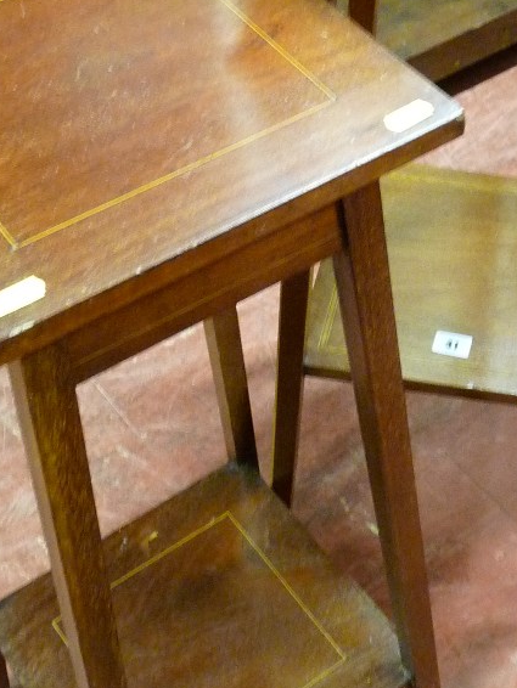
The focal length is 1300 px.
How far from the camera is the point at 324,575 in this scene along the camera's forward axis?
4.55ft

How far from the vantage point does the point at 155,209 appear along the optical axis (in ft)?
2.72

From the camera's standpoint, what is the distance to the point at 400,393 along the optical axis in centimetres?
108

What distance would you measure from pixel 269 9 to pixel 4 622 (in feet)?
2.33

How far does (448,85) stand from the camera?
2194mm

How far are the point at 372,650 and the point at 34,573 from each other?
49 centimetres

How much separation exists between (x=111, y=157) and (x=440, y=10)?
4.30ft

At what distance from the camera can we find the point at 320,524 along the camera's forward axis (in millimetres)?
1643

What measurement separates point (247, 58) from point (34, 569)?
0.88 metres

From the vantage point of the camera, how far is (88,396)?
5.96 feet

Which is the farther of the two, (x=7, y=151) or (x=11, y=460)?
(x=11, y=460)

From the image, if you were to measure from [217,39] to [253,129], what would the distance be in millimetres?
115

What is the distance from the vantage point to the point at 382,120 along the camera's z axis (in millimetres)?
874

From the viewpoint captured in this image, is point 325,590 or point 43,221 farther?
point 325,590

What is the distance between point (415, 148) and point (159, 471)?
0.93 m

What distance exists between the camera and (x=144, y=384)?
182cm

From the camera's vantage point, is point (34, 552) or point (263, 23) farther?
point (34, 552)

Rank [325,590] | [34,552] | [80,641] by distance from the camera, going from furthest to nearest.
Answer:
[34,552] > [325,590] > [80,641]

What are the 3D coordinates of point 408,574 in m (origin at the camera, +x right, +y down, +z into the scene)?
(0.14, 0.21, 1.20)

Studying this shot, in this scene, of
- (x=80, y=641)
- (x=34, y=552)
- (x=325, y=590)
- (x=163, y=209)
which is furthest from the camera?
(x=34, y=552)

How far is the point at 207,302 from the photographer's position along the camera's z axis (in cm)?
89

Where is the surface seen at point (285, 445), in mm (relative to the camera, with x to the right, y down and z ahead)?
(32, 118, 1543)

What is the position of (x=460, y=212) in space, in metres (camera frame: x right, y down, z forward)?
(0.24, -0.16, 1.53)
